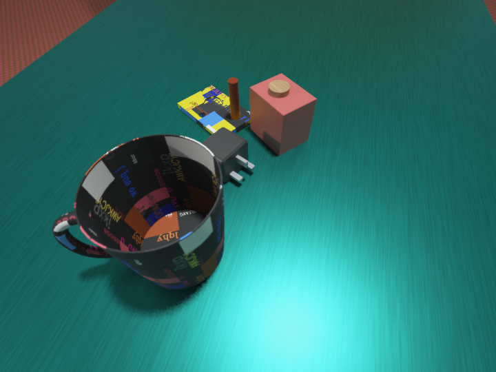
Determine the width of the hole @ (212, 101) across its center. 2.5cm
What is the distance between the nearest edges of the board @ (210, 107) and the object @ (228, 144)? 1.3cm
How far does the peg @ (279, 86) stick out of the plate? 0.7cm
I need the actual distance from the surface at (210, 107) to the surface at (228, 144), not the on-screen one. 11.9cm
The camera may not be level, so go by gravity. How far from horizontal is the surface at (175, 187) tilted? 85°
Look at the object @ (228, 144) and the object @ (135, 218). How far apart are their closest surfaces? 4.1cm
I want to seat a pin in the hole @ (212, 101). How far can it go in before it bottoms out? 0.3cm
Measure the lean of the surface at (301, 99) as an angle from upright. 90°
